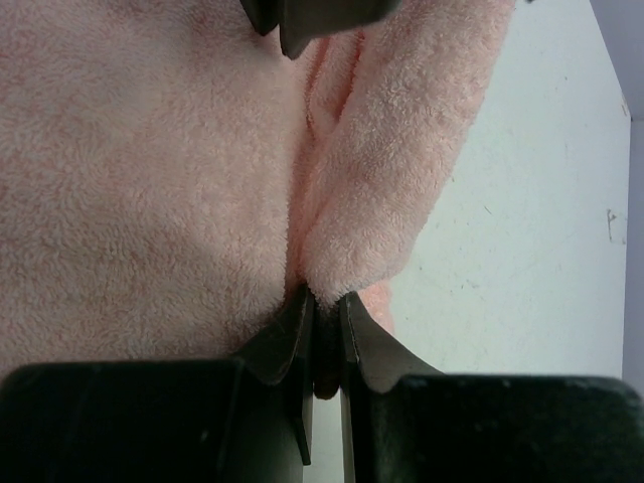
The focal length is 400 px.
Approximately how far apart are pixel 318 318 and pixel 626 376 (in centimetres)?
59.8

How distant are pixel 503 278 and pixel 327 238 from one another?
0.680 feet

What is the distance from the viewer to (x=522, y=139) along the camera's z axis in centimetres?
33.3

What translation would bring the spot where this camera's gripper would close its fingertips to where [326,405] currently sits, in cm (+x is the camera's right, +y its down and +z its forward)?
(0.0, 4.9, 1.8)

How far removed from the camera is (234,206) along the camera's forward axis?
0.433ft

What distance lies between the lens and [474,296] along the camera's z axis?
26.0cm

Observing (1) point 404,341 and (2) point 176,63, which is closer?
(2) point 176,63

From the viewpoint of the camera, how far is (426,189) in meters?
0.135

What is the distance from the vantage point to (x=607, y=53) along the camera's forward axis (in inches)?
22.38

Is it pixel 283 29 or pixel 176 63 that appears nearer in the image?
pixel 283 29

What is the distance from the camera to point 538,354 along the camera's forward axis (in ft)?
1.073

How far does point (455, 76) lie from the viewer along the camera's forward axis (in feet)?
0.449

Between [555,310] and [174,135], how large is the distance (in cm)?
36.2

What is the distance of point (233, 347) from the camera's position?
126 millimetres

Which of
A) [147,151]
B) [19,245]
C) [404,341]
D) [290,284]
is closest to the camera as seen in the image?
[19,245]

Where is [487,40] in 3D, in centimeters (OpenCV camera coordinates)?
(5.6, -7.4, 14.0)

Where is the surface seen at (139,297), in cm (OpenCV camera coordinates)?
(-5.5, 1.4, 11.4)

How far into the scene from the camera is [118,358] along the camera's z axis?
4.27 inches

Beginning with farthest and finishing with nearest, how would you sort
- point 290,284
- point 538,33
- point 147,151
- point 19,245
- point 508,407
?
point 538,33 > point 290,284 > point 147,151 > point 19,245 > point 508,407

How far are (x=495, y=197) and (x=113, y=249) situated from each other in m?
0.260

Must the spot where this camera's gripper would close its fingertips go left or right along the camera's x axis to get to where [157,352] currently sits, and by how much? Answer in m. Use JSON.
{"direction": "left", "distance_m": 0.048}

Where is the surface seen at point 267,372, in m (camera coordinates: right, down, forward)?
(-0.011, 0.023, 0.072)

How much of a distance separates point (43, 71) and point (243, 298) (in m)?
0.084

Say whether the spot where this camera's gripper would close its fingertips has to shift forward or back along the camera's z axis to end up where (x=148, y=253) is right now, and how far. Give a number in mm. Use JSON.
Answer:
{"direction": "back", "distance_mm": 34}

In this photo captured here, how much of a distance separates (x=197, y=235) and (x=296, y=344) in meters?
0.052

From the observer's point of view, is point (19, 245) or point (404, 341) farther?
point (404, 341)

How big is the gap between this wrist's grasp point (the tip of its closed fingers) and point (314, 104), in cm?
7.6
